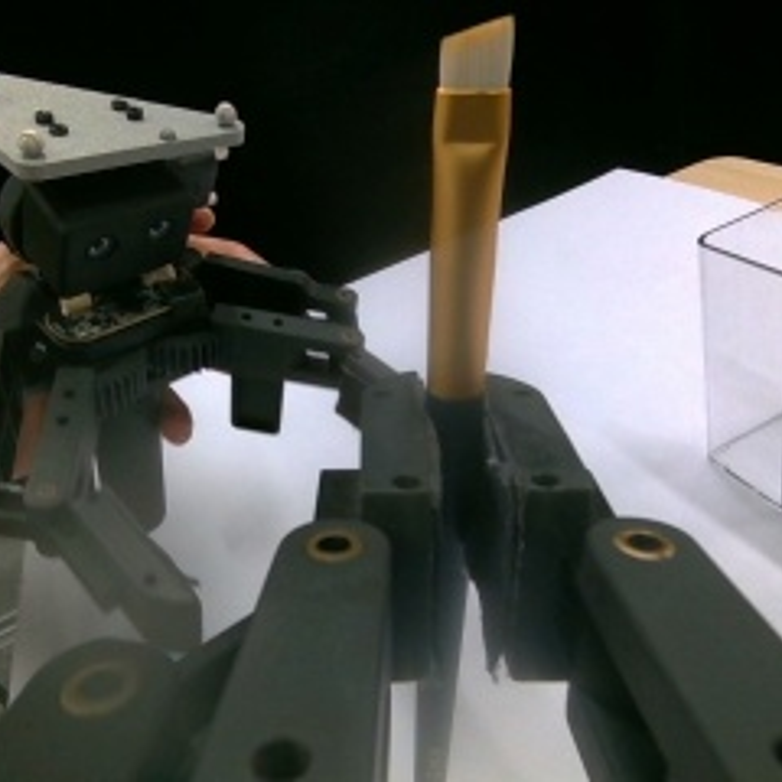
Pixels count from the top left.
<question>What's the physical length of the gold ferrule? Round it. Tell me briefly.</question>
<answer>End to end, the gold ferrule spans about 4 cm.</answer>
